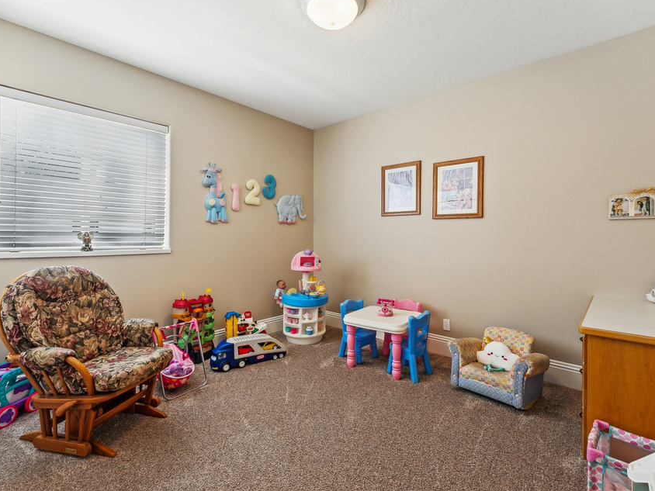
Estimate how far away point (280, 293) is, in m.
3.98
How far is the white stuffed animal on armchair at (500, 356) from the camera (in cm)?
257.4
